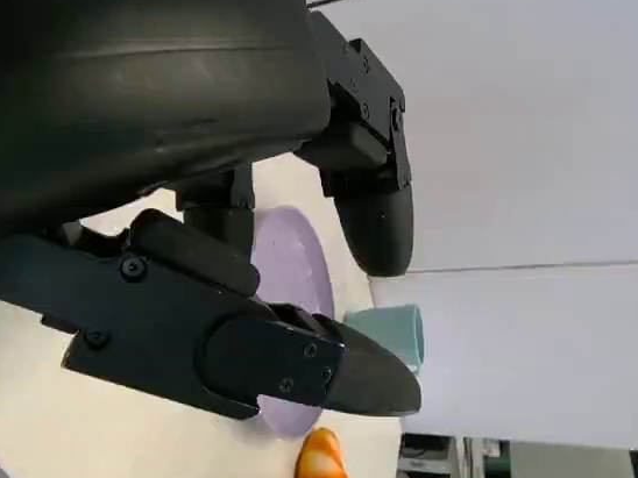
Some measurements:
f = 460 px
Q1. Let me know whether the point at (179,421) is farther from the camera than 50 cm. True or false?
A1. false

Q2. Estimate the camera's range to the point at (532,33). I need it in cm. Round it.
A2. 52 cm

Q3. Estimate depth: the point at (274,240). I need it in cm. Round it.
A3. 44 cm

